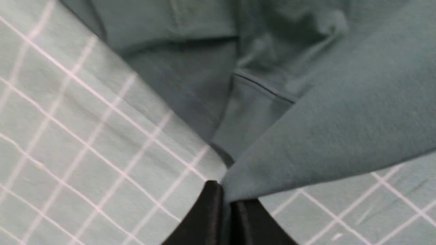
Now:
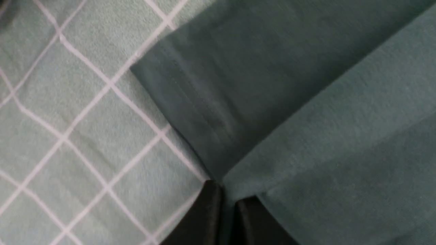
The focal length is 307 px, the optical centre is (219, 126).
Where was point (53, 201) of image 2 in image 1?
out of view
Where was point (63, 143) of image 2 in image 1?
out of view
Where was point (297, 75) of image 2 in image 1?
out of view
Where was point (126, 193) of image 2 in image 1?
out of view
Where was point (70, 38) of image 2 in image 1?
out of view
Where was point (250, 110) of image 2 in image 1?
out of view
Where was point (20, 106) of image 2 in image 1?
out of view
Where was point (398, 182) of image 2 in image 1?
out of view
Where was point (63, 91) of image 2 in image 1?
out of view
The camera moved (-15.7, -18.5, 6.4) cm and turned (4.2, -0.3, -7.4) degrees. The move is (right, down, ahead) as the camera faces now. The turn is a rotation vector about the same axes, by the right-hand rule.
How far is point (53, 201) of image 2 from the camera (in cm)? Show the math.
In image 1: out of view, so can't triangulate
Estimated depth ≈ 19.8 cm
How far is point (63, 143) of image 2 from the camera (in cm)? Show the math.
In image 1: out of view, so can't triangulate
Estimated depth ≈ 18.8 cm
